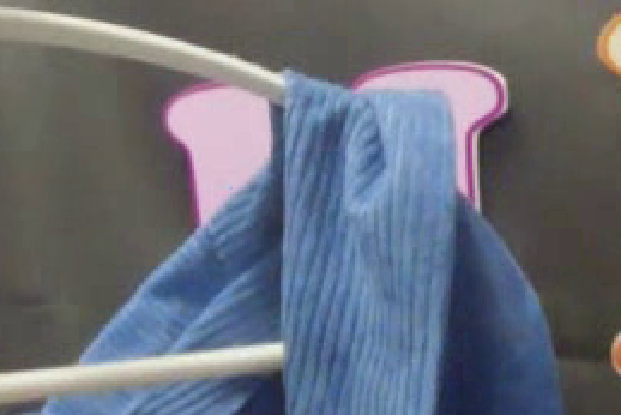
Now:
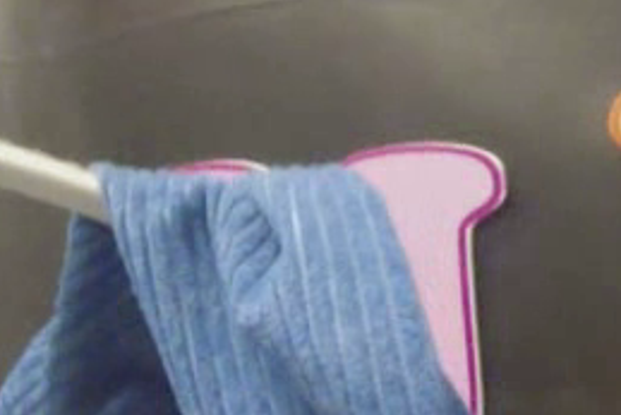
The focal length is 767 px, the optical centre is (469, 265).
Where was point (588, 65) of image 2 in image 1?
[579, 0]
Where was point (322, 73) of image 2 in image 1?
[343, 2]
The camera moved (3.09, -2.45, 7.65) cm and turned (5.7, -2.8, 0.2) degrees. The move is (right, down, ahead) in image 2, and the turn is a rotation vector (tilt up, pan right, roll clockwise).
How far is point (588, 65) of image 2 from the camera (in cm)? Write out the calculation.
In image 1: (579, 0)
Lens distortion: too large to triangulate
Estimated depth ≈ 45.5 cm
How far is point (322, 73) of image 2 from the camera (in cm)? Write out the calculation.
In image 1: (343, 2)
Lens distortion: too large to triangulate
Estimated depth ≈ 50.9 cm
